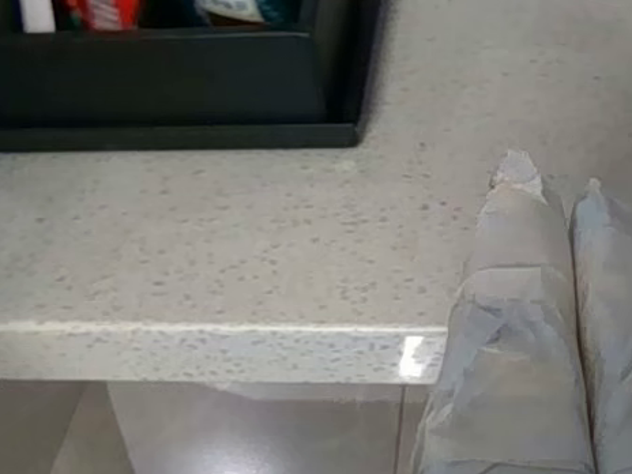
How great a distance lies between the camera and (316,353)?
1.197 feet

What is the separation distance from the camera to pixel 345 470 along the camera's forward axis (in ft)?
4.260

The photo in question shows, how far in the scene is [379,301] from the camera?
0.353 m

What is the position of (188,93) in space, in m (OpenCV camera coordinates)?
(-0.056, -0.066, 0.427)

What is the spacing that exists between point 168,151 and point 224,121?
2.9 cm

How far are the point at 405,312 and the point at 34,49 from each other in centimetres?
21.4

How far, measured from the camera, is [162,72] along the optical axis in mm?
423

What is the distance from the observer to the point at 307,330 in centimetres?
35.5

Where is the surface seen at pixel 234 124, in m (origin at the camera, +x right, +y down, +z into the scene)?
(-0.036, -0.053, 0.433)

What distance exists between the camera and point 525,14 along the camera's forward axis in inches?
18.36

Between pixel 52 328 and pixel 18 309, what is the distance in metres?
0.015

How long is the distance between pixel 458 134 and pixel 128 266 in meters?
0.156

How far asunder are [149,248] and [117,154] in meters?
0.067

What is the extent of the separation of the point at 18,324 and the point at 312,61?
0.543ft

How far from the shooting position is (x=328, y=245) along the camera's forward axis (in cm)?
37.6

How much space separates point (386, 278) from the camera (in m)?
0.359

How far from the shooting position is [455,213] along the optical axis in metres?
0.376

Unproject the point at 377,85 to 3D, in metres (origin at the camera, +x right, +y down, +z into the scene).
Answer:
(0.032, -0.076, 0.445)
